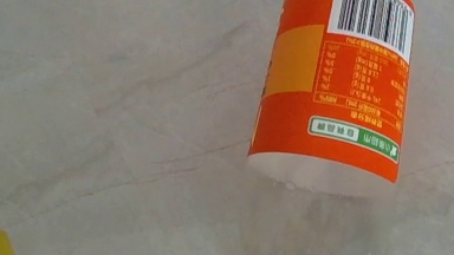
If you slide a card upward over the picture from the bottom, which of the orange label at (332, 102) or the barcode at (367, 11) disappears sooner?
the orange label
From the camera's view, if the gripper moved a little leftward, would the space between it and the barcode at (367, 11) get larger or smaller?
larger
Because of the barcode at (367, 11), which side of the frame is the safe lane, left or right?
left
